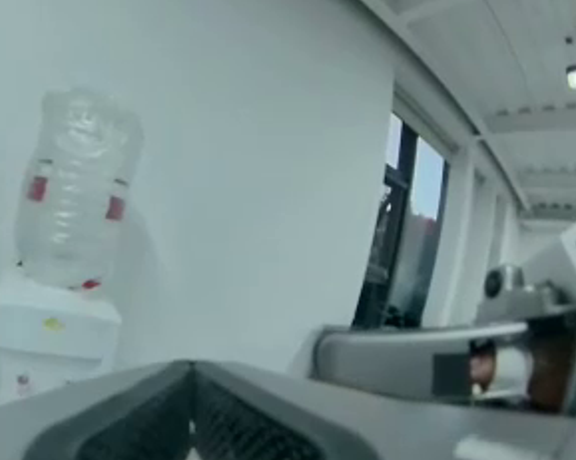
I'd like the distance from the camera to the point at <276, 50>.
about 1382 millimeters
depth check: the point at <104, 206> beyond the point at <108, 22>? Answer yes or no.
no
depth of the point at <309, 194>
about 1576 millimeters
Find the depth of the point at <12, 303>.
about 416 millimeters
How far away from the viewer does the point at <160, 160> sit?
about 1038 millimeters
